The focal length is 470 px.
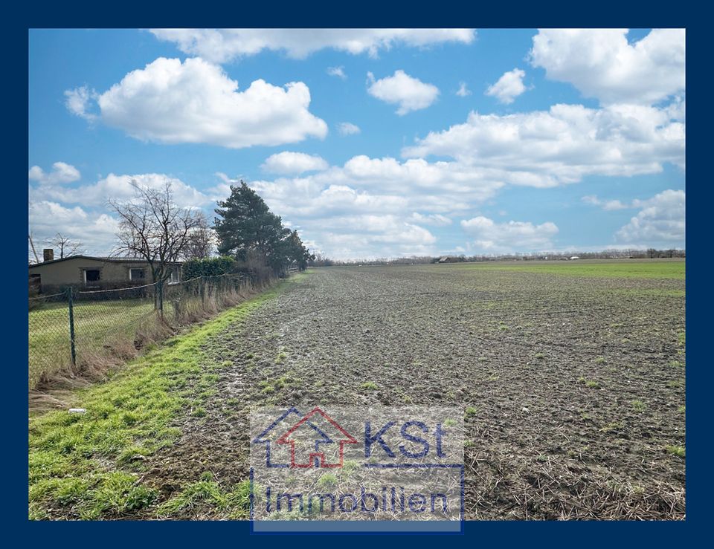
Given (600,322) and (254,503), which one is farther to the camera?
(600,322)

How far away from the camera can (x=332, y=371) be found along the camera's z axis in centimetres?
755

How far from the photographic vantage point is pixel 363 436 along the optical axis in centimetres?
487

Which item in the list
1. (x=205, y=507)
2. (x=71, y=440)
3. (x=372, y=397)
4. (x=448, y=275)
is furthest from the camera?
(x=448, y=275)

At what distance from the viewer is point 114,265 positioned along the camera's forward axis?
31.5 meters

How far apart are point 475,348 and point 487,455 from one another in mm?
5182

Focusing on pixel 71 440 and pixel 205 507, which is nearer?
pixel 205 507

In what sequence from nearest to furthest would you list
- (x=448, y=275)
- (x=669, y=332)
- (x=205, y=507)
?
1. (x=205, y=507)
2. (x=669, y=332)
3. (x=448, y=275)

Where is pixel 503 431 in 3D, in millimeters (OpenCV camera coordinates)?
(1524, 1644, 4910)

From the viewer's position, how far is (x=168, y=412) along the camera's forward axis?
577 cm

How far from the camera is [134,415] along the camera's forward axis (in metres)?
5.71

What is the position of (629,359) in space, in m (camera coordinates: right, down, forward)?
(4.84, 1.51, 8.37)

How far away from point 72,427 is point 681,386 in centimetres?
796

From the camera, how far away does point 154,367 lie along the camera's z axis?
27.1 feet

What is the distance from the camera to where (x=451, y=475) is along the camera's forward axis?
404 centimetres

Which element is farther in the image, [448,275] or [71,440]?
[448,275]

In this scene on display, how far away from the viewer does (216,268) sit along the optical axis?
2458 centimetres

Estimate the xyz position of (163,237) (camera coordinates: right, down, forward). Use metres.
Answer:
(-9.15, -1.76, 22.23)

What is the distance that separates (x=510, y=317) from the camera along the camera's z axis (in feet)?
46.0

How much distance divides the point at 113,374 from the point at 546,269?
56.1 meters

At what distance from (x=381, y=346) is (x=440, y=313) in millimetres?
6263

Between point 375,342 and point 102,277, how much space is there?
27.4 metres

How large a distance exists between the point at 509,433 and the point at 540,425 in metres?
0.47
